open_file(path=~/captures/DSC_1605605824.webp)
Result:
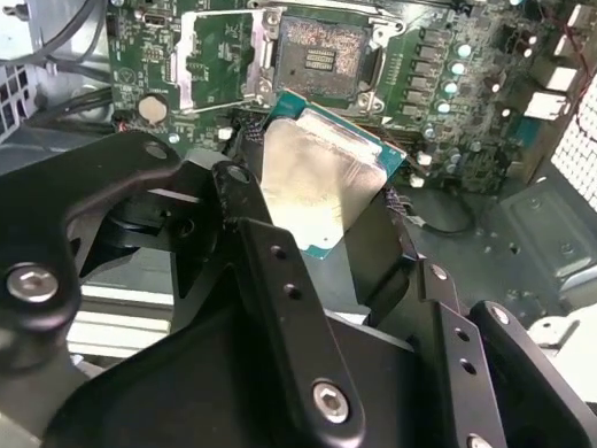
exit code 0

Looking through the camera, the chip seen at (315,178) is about 0.146 meters away.
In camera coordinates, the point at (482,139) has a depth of 0.343 meters.
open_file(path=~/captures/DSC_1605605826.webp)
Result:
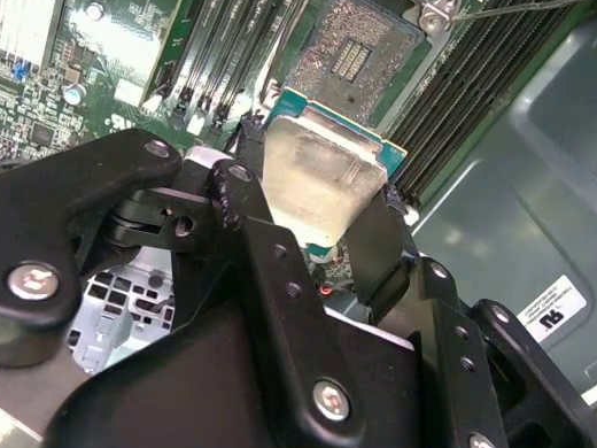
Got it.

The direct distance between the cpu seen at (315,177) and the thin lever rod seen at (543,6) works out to 0.154 meters.
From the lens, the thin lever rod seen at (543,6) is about 0.211 meters away.
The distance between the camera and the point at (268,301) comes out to 0.073 meters.
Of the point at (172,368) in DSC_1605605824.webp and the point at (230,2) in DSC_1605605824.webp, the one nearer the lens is the point at (172,368) in DSC_1605605824.webp.
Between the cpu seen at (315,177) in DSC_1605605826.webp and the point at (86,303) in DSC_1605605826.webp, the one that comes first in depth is the cpu seen at (315,177) in DSC_1605605826.webp.
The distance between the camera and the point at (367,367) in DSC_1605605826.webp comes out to 0.083 meters.
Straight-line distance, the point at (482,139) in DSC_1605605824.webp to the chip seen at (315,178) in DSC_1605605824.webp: 0.243 meters.
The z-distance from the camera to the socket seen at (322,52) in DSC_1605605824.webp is 0.298 meters.
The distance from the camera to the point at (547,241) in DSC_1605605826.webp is 0.199 meters.
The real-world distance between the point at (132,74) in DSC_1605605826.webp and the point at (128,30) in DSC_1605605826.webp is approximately 0.022 meters.
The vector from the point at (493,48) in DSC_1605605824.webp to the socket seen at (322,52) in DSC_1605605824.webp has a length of 0.114 meters.
